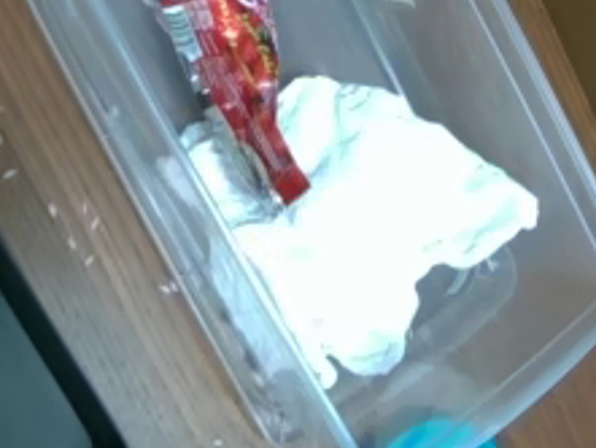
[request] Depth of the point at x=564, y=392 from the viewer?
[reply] 58.7 cm
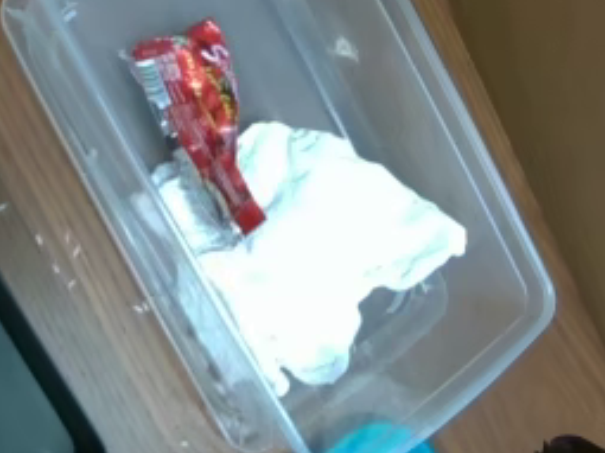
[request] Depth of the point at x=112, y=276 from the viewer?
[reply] 45.5 cm
